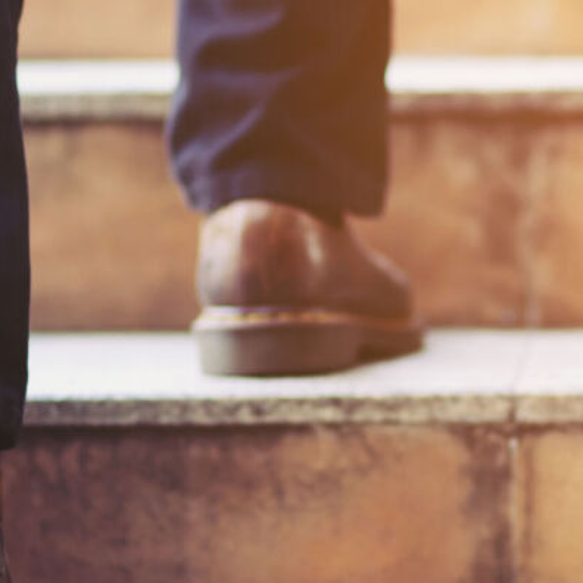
Q1. From where this photo was taken, how far away is the shoe sole seen at (295, 340)?
A1. Maybe 0.905 metres.

Q2. The brown leather shoe seen at (295, 295) — depth?
A2. It's about 0.910 metres away.

